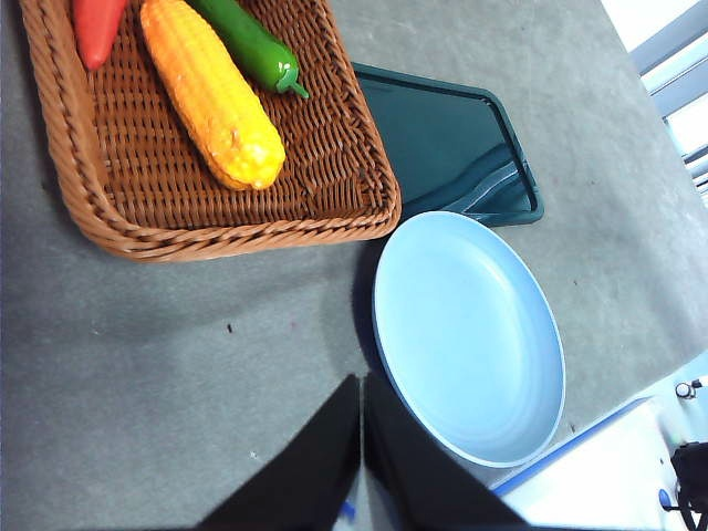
Does the green pepper seen at (249,43) or the corn seen at (214,95) sit farther from the camera?
the green pepper
What's the distance from my viewpoint to pixel (410,154)? No need to be exact. Don't use digits.
forty-six centimetres
Say how far the corn seen at (214,95) is from the basket seen at (122,227). No need to be exact. Don't use digits.
eleven centimetres
For the log: distance between pixel (410,154) and the green pepper seen at (249,43)? No need to be exact. Don't use digits.
eighteen centimetres
From where the camera stands, is the basket seen at (122,227) or pixel (500,127) closer?
the basket seen at (122,227)
Next, the distance between pixel (679,168) and pixel (464,183). No need to be exact. Don't use digits.
sixty-one centimetres
